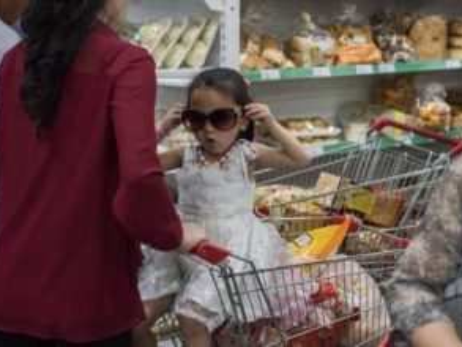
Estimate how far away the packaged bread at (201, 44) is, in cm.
317.8
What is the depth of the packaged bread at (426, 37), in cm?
412.9
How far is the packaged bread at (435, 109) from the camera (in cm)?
427.0
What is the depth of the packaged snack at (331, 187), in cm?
266.5
